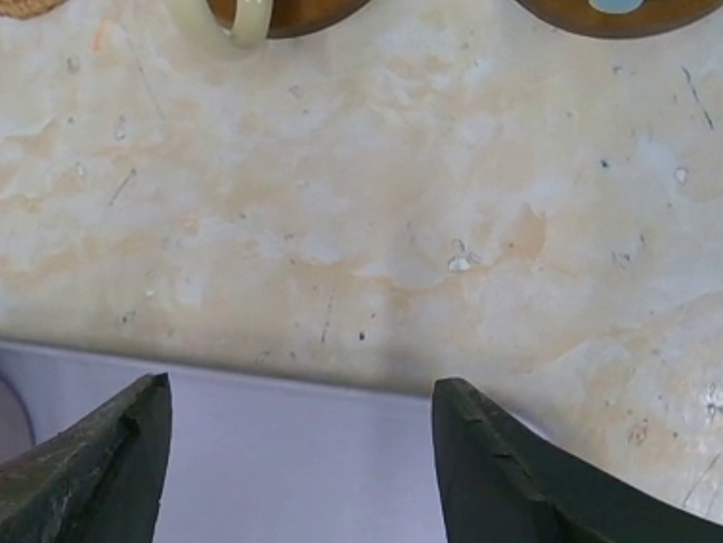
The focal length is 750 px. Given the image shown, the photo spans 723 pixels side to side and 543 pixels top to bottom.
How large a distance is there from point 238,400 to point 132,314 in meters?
0.059

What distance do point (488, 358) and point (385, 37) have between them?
131 millimetres

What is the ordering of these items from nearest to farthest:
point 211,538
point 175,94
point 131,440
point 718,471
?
point 131,440 < point 718,471 < point 211,538 < point 175,94

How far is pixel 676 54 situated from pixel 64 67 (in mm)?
248

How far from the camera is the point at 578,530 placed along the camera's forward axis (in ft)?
0.245

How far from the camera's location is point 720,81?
0.893 feet

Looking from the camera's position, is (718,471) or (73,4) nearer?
(718,471)

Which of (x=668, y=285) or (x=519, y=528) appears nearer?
(x=519, y=528)

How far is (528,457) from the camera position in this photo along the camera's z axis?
10.2 centimetres

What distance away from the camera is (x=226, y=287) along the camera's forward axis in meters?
0.302

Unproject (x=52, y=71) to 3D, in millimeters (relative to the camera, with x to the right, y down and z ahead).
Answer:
(-136, -88, 325)

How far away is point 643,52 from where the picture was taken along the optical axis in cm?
27.8

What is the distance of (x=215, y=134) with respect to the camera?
12.12 inches

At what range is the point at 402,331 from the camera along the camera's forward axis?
0.941 ft

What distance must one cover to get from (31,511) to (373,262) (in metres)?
0.217

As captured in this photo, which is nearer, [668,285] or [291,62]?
[668,285]

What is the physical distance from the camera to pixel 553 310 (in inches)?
10.90

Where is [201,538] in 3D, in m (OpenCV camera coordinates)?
(-0.064, 0.107, 0.293)

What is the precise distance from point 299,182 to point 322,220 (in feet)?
0.060

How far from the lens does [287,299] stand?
29.7 cm

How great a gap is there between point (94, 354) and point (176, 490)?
6.7cm

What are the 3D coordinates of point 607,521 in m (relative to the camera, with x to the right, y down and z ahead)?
(0.026, 0.027, 0.080)

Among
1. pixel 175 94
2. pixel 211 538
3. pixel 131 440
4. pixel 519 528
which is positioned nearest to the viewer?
pixel 519 528
